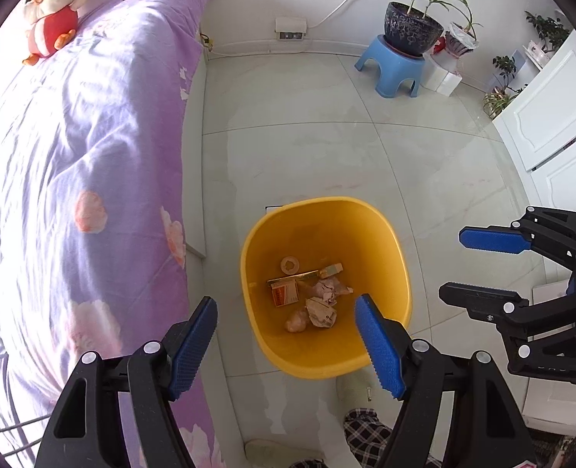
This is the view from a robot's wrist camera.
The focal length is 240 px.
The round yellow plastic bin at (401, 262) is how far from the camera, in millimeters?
Roughly 288mm
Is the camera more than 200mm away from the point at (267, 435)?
Yes
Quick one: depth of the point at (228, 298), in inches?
Roughly 24.3in
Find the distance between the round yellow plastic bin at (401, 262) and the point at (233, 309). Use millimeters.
Roughly 472mm
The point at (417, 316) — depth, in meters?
Roughly 0.639m
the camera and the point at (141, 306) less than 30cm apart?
Yes
